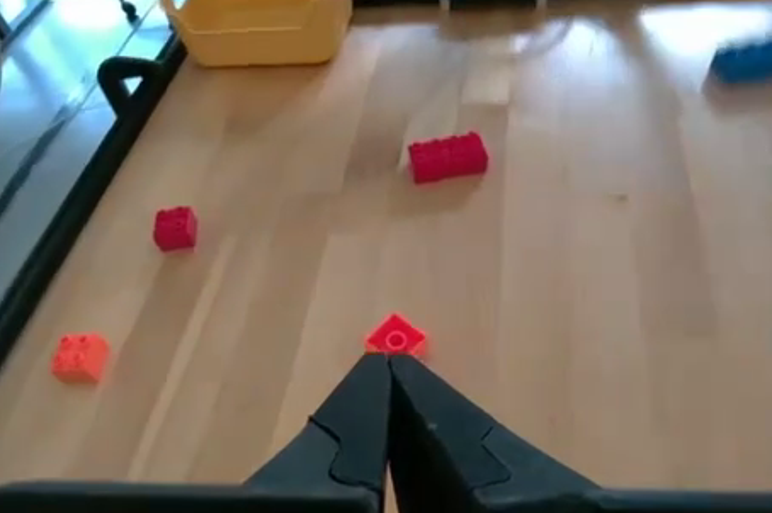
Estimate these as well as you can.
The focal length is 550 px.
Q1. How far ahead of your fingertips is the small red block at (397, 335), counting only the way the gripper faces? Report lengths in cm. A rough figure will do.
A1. 25

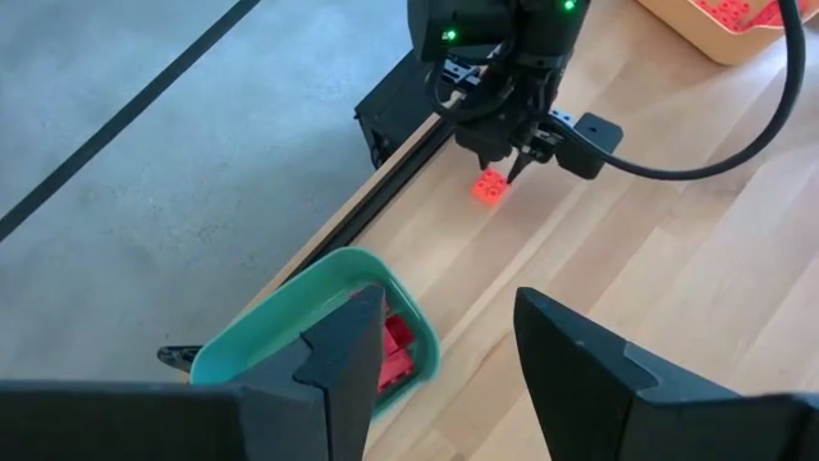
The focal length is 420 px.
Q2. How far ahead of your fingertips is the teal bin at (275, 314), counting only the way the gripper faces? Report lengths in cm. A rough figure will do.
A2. 26

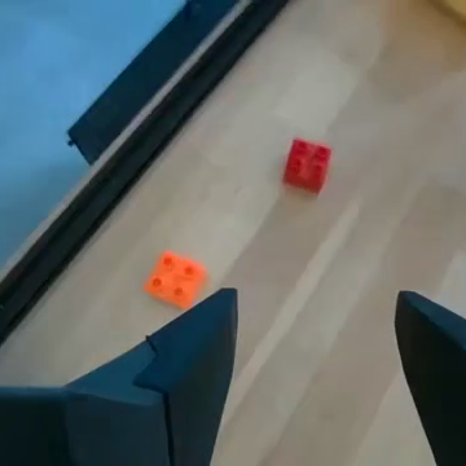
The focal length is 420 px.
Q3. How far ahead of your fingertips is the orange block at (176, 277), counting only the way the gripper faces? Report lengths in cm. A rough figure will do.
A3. 17

